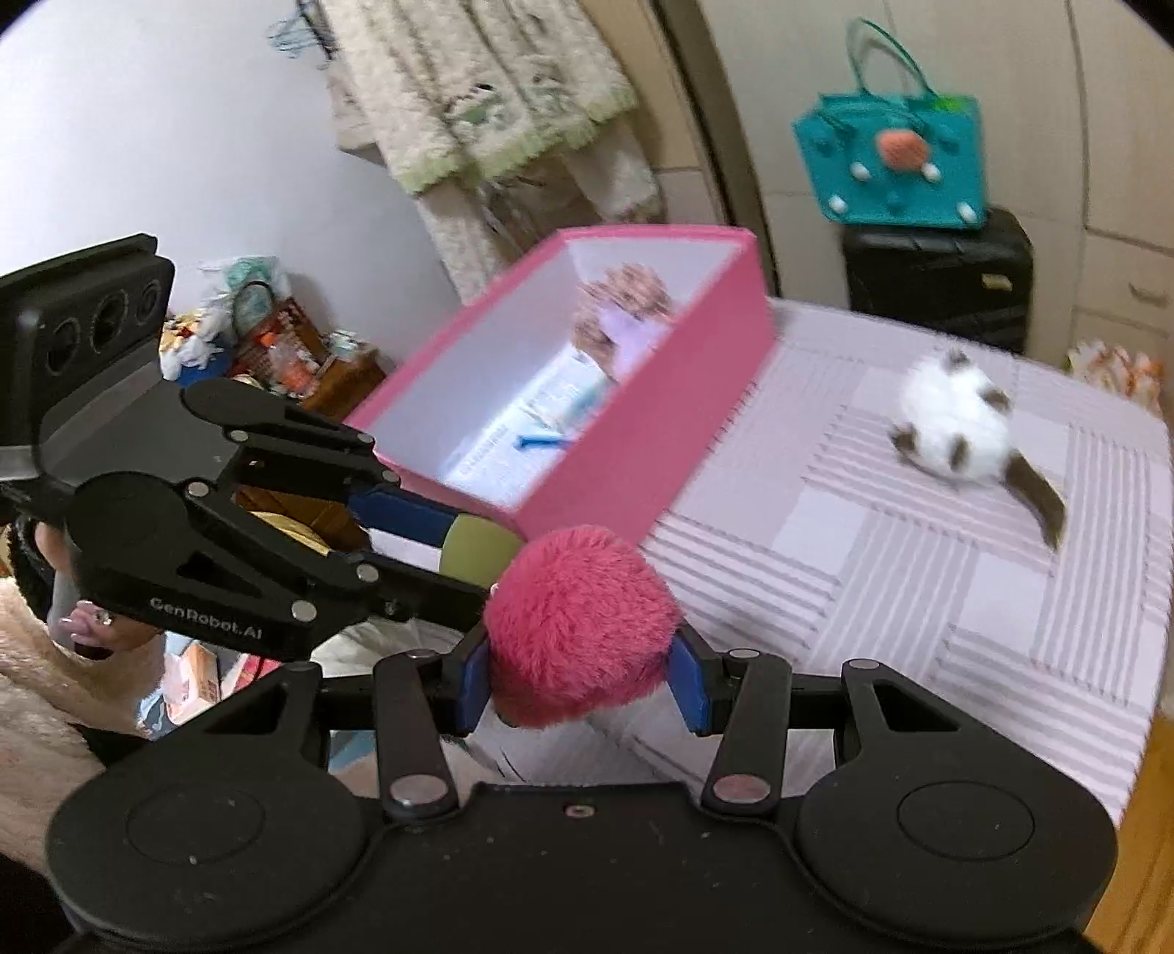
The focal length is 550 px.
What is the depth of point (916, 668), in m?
0.232
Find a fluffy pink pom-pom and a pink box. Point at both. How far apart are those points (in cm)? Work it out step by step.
Fluffy pink pom-pom: at (584, 635), depth ≈ 13.4 cm
Pink box: at (646, 441), depth ≈ 31.2 cm
Difference across the image ≈ 8.0 cm
Depth difference = 31.2 - 13.4 = 17.8 cm
Straight-line distance = sqrt(difference across the image^2 + depth difference^2) = sqrt(8.0^2 + 17.8^2) = 19.5 cm
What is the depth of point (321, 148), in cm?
111.7
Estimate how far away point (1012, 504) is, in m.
0.257
